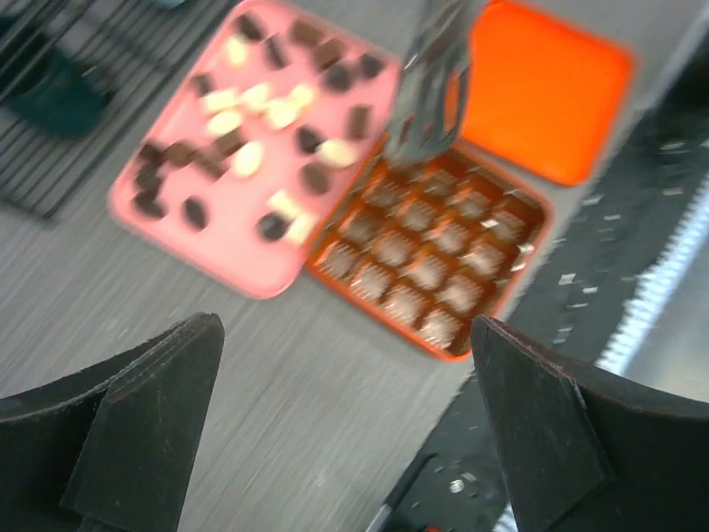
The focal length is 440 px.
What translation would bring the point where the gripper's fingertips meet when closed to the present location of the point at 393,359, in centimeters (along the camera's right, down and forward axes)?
(4.3, 7.6, 29.9)

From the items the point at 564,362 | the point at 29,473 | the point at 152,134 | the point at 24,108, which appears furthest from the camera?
the point at 152,134

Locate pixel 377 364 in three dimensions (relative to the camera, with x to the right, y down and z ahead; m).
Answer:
(0.022, 0.098, 0.447)

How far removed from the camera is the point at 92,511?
2.96 inches

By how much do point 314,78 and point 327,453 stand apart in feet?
1.33

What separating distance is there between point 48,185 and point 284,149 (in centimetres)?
25.8

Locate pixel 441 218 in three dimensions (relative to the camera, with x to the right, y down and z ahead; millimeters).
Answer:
(91, -53, 463)

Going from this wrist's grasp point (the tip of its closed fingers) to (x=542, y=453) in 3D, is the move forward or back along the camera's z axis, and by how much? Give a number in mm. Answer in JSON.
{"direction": "back", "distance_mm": 54}

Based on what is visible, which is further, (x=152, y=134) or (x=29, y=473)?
(x=152, y=134)

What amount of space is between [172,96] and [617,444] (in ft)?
1.75

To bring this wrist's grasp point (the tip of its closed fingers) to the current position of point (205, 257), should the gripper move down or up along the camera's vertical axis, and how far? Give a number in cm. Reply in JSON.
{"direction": "up", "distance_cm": 3.0}

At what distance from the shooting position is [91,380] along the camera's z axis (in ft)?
0.28

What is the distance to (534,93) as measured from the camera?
1.620 feet

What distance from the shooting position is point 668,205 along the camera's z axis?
1.564ft

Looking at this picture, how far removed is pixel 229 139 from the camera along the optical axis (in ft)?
1.54

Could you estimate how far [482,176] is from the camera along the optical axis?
440mm

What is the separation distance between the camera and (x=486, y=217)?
1.519 ft

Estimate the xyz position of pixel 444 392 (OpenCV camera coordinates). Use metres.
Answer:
(0.091, 0.127, 0.444)

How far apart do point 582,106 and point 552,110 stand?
0.04 meters

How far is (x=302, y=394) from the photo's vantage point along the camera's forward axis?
0.44 m

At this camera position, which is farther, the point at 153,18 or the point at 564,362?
the point at 153,18

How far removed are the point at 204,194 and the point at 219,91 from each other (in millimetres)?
119

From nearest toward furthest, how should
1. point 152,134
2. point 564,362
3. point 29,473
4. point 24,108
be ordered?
point 29,473 < point 564,362 < point 24,108 < point 152,134

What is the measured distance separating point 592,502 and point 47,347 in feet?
1.69

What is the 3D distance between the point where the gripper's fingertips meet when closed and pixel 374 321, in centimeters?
30.7

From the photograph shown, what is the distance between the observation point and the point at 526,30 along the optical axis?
506 millimetres

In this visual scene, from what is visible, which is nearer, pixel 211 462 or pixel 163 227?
pixel 211 462
